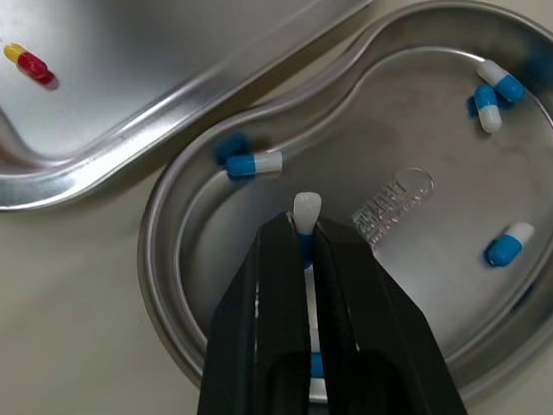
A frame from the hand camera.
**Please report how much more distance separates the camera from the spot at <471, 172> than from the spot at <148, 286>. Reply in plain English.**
Measured from the camera, the spot at <471, 172> sits behind the spot at <148, 286> by 4.1 centimeters.

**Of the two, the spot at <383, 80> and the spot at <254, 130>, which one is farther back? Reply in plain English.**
Ranking the spot at <383, 80> and the spot at <254, 130> by depth, the farther comes out as the spot at <383, 80>.

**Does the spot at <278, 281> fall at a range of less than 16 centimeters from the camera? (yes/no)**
yes

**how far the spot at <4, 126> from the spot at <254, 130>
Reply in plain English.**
Straight-line distance, the spot at <4, 126> to the spot at <254, 130>: 10.6 centimeters.

